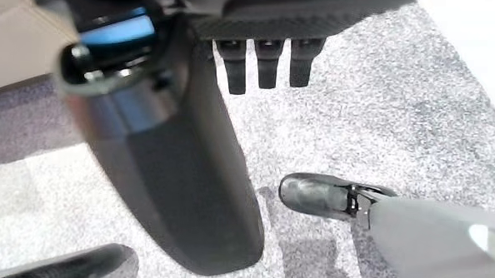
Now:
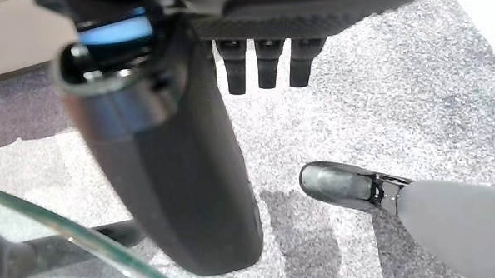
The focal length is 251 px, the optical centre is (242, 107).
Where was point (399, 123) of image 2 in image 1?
[373, 131]
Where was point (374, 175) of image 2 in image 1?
[350, 185]
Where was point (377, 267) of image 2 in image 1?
[357, 276]
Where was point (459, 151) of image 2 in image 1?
[431, 156]
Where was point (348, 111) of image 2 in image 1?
[324, 121]
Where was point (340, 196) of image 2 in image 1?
[318, 208]
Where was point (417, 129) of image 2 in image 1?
[390, 136]
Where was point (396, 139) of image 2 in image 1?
[370, 147]
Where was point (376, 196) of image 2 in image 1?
[352, 206]
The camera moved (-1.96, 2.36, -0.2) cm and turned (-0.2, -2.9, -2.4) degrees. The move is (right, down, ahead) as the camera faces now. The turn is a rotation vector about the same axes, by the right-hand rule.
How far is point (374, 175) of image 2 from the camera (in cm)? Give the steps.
Same point in image 1: (350, 185)
Lens distortion: small
With the camera's turn undone = (350, 185) rotated by (0.2, 2.9, 2.4) degrees = (362, 191)
Parallax in y = 191 - 175 = 16 px
Pixels from centre = 191 - 107 = 84 px
Depth = (focal length * move down - pixels from centre * move ahead) / parallax = (251 * 2.36 - 84 * (-0.2)) / 16 = (592.36 - (-16.8)) / 16 = 609.16 / 16 = 38.1 cm
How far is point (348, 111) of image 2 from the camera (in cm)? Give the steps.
Same point in image 1: (324, 121)
Lens distortion: small
With the camera's turn undone = (324, 121) rotated by (0.2, 2.9, 2.4) degrees = (338, 124)
Parallax in y = 124 - 111 = 13 px
Pixels from centre = 124 - 107 = 17 px
Depth = (focal length * move down - pixels from centre * move ahead) / parallax = (251 * 2.36 - 17 * (-0.2)) / 13 = (592.36 - (-3.4)) / 13 = 595.76 / 13 = 45.8 cm
